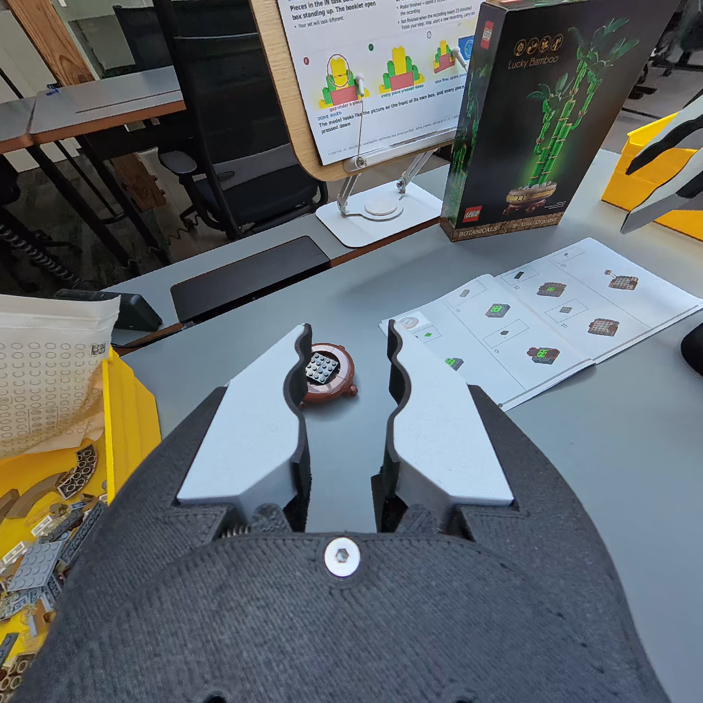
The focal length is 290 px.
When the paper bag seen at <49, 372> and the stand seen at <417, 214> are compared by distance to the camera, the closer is the paper bag.
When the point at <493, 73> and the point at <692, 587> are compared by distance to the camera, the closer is the point at <692, 587>.
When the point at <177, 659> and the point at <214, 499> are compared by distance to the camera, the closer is the point at <177, 659>.
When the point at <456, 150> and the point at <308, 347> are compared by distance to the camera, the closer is the point at <308, 347>.
